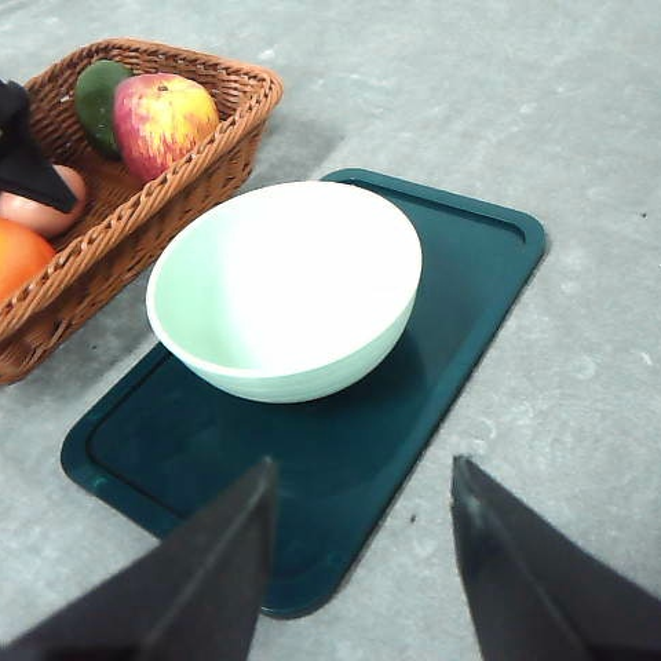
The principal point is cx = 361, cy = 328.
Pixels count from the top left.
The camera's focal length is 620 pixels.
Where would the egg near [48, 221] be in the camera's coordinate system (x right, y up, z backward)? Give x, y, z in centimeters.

(-19.8, 6.8, -39.7)

